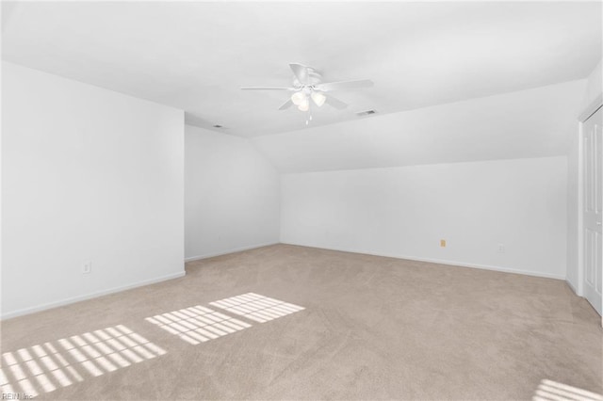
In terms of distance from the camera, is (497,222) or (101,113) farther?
(497,222)

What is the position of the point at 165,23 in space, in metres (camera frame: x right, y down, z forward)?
(-1.01, -1.32, 2.13)

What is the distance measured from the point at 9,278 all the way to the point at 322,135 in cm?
462

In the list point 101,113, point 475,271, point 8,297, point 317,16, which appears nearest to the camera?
point 317,16

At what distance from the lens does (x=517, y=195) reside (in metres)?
4.50

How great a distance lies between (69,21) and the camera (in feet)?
7.01

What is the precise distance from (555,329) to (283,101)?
12.4 feet

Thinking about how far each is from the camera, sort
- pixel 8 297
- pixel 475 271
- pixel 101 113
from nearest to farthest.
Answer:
pixel 8 297 → pixel 101 113 → pixel 475 271

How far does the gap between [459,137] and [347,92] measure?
82.8 inches

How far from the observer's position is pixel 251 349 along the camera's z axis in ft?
7.50

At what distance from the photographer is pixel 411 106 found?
13.3 feet

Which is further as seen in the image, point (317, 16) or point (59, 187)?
point (59, 187)

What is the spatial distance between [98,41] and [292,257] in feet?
14.4

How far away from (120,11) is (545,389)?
12.4 feet

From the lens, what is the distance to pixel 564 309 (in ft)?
10.0

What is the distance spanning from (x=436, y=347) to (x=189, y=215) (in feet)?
14.6

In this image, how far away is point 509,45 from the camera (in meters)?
2.42

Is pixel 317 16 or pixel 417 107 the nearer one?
pixel 317 16

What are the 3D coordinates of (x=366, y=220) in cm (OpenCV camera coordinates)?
(137, 42, 602)

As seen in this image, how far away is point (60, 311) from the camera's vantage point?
304 centimetres

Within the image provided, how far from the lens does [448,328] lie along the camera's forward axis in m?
2.64

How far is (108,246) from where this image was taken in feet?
11.7

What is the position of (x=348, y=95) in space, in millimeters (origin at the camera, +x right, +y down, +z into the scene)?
(589, -1328, 3629)
